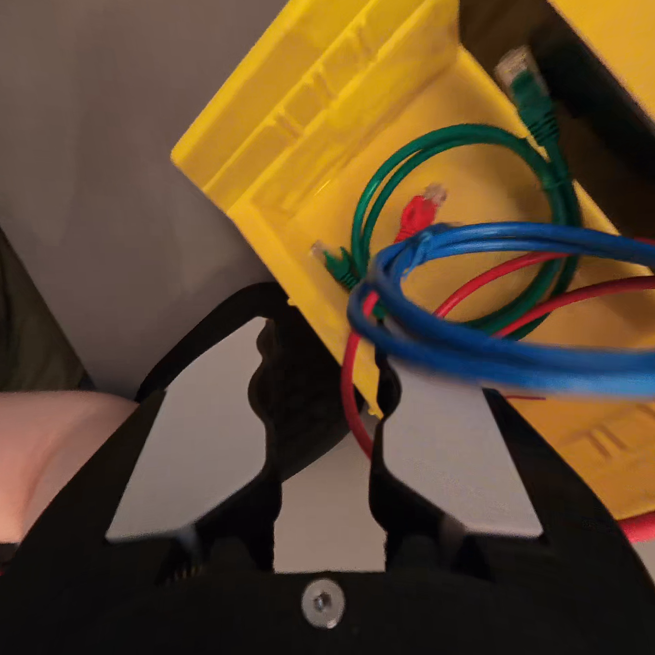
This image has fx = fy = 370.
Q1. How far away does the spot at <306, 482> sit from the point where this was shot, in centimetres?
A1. 27.0 centimetres.

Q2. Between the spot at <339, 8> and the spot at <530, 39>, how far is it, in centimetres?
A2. 7.6 centimetres.

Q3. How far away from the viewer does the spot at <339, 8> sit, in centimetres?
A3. 14.7 centimetres.

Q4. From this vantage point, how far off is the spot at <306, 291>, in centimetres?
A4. 20.5 centimetres.

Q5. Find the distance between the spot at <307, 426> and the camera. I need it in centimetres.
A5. 24.4 centimetres.

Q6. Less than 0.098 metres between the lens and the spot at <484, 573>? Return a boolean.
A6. True

